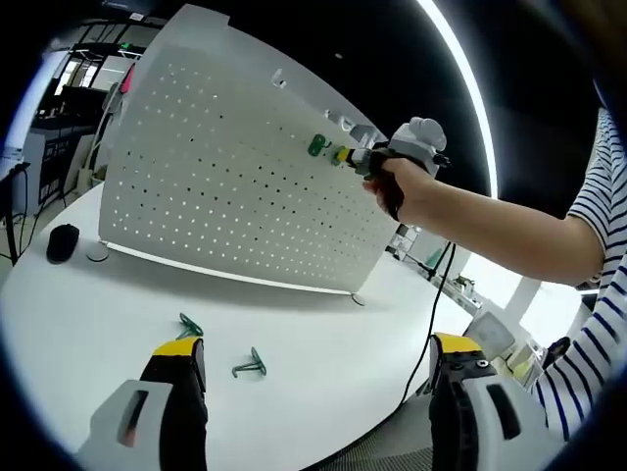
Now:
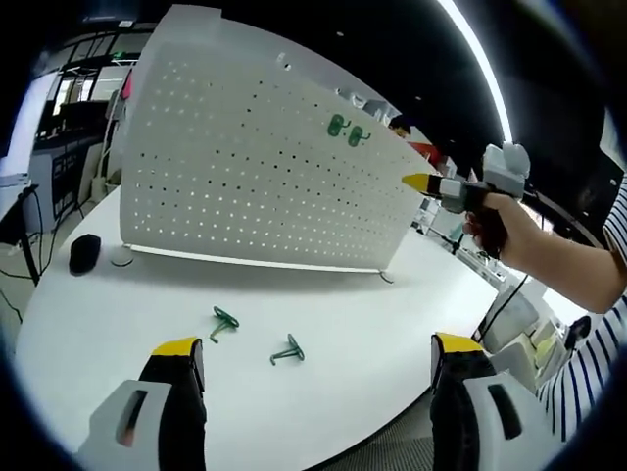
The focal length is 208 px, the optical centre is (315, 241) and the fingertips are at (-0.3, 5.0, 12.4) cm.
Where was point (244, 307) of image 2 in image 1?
[210, 317]
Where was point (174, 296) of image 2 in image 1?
[143, 299]
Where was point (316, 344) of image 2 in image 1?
[279, 361]
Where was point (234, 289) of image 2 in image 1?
[202, 299]
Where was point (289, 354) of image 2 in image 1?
[251, 368]
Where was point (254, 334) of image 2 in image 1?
[217, 344]
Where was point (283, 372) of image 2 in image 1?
[244, 385]
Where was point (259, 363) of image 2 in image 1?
[220, 374]
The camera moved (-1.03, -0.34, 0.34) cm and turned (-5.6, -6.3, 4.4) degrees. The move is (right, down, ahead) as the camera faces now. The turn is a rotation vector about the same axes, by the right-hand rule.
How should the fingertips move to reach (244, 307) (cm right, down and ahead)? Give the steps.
Same point in image 1: (210, 317)
Lens distortion: too large to triangulate
Depth ≈ 30.6 cm
Right of the camera ≈ -11.3 cm
Down from the camera ≈ 10.5 cm
From the fingertips = (right, down, depth) - fingertips = (-11.3, 10.5, 30.6) - (-0.3, 5.0, 12.4) = (-11.0, 5.5, 18.2) cm
Between the fingers? no
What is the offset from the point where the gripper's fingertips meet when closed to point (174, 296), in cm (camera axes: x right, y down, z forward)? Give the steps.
Same point in image 1: (143, 299)
Lens distortion: too large to triangulate
Depth ≈ 25.6 cm
Right of the camera ≈ -21.4 cm
Down from the camera ≈ 8.3 cm
From the fingertips = (right, down, depth) - fingertips = (-21.4, 8.3, 25.6) - (-0.3, 5.0, 12.4) = (-21.1, 3.3, 13.2) cm
Between the fingers? no
